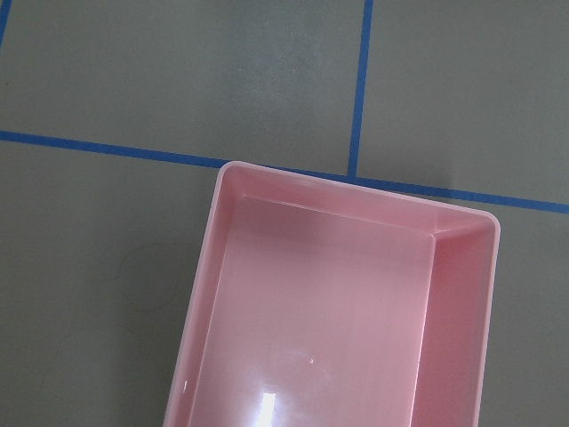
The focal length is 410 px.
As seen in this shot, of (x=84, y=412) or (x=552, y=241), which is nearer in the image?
(x=84, y=412)

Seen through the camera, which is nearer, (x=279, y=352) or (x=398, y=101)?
(x=279, y=352)

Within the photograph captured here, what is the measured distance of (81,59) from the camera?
45.2 cm

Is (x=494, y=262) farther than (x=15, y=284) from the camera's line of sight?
No

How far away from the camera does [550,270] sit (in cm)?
46.1

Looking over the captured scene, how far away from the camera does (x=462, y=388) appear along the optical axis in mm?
356

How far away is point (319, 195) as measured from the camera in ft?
1.279

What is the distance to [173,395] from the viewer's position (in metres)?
0.316

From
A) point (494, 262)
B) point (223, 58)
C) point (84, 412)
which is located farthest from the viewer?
point (223, 58)

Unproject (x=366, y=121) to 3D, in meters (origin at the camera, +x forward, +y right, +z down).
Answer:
(0.467, 0.092, -0.103)

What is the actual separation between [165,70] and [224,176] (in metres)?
0.187

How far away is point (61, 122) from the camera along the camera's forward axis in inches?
17.37

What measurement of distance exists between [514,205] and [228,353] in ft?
1.171

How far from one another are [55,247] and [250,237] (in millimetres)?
201

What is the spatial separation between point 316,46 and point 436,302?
0.313 m

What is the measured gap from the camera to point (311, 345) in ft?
1.405

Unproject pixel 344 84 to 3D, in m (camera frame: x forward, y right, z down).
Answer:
(0.470, 0.067, -0.145)

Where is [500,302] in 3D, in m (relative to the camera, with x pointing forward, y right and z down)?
(0.452, 0.236, 0.099)

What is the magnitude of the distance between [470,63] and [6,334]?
23.10 inches

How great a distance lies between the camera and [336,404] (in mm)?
422

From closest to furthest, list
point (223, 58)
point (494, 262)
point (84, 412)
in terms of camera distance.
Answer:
point (494, 262) < point (84, 412) < point (223, 58)

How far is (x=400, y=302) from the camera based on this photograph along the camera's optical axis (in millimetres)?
441

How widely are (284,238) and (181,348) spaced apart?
164 millimetres
